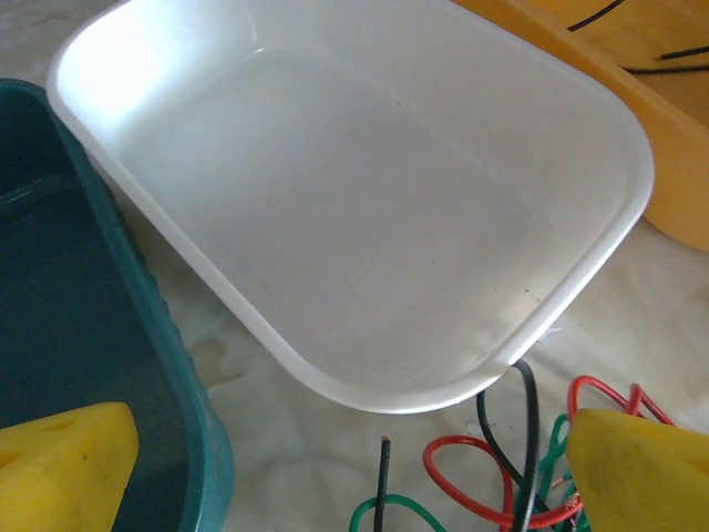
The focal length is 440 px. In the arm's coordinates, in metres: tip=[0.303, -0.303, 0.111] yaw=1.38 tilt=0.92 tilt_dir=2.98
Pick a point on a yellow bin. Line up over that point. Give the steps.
Yellow bin: pixel (644, 30)
Where the gripper would land: (359, 457)
Error right in the image ≈ 0.177 m
Error up in the image ≈ 0.239 m
Image right, in the arm's axes = (cos(yaw), sin(yaw)) = (cos(1.38), sin(1.38)) = (0.190, 0.982)
Image up, in the arm's axes = (-sin(yaw), cos(yaw)) = (-0.982, 0.190)
Move = error right * image right + error up * image up = 0.177 * (0.190, 0.982) + 0.239 * (-0.982, 0.190) = (-0.201, 0.219) m
New position = tip + move = (0.303, -0.303) + (-0.201, 0.219) = (0.102, -0.084) m
Distance to move = sqrt((-0.201)^2 + 0.219^2) = 0.297 m
Lined up already (within 0.02 m)? 0.297 >= 0.02, so no
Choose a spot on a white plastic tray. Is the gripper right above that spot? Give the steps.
White plastic tray: pixel (394, 185)
Where the gripper would land: (359, 457)
Error right in the image ≈ 0.020 m
Error up in the image ≈ 0.133 m
Image right, in the arm's axes = (cos(yaw), sin(yaw)) = (cos(1.38), sin(1.38)) = (0.190, 0.982)
Image up, in the arm's axes = (-sin(yaw), cos(yaw)) = (-0.982, 0.190)
Move = error right * image right + error up * image up = 0.020 * (0.190, 0.982) + 0.133 * (-0.982, 0.190) = (-0.127, 0.045) m
New position = tip + move = (0.303, -0.303) + (-0.127, 0.045) = (0.176, -0.258) m
Distance to move = sqrt((-0.127)^2 + 0.045^2) = 0.135 m
Lined up (within 0.02 m)? 0.135 >= 0.02, so no
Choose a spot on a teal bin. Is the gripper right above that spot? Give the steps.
Teal bin: pixel (90, 335)
Where the gripper would land: (359, 457)
Error right in the image ≈ -0.128 m
Error up in the image ≈ 0.053 m
Image right, in the arm's axes = (cos(yaw), sin(yaw)) = (cos(1.38), sin(1.38)) = (0.190, 0.982)
Image up, in the arm's axes = (-sin(yaw), cos(yaw)) = (-0.982, 0.190)
Move = error right * image right + error up * image up = -0.128 * (0.190, 0.982) + 0.053 * (-0.982, 0.190) = (-0.076, -0.116) m
New position = tip + move = (0.303, -0.303) + (-0.076, -0.116) = (0.227, -0.419) m
Distance to move = sqrt((-0.076)^2 + (-0.116)^2) = 0.139 m
Lined up (within 0.02 m)? 0.139 >= 0.02, so no
